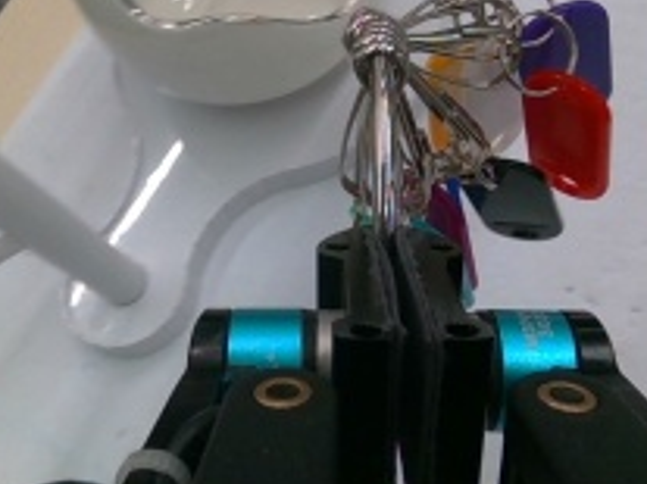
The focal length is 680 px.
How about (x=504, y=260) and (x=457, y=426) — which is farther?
(x=504, y=260)

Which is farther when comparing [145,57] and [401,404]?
[145,57]

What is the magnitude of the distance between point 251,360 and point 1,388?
0.822 ft

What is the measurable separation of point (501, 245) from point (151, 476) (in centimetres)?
23.2

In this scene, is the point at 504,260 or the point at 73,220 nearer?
the point at 73,220

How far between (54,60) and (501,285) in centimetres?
27.9

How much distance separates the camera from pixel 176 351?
0.29 meters

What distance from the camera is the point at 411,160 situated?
0.14m

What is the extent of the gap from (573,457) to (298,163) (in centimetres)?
24.4

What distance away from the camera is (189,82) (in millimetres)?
270

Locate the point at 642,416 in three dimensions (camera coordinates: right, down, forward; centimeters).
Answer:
(3.4, 1.9, 7.2)

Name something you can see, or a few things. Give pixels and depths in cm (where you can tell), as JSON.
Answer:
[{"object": "stand", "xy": [110, 295], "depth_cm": 27.6}, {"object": "ring", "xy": [376, 113]}]

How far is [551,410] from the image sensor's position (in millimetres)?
69

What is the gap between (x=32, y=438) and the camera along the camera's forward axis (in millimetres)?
280

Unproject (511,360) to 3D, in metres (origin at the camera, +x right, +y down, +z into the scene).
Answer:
(0.023, 0.014, 0.082)

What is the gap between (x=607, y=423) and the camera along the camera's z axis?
0.07m

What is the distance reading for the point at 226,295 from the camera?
292 millimetres

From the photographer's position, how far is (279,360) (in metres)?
0.09
